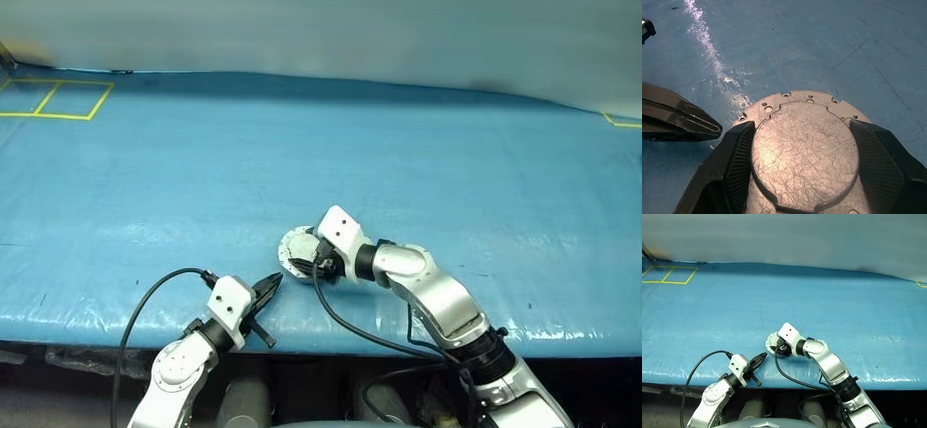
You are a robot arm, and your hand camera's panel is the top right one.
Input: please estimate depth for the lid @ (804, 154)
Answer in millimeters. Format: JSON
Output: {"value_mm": 87}
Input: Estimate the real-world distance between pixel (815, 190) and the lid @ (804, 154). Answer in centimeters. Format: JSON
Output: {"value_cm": 1.7}
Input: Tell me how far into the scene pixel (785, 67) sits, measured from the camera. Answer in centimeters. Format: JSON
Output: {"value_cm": 19.3}
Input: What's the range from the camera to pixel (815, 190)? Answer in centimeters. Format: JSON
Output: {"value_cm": 7.6}
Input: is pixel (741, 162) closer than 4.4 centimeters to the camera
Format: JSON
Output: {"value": false}
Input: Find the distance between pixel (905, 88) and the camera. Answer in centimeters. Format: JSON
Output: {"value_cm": 17.7}
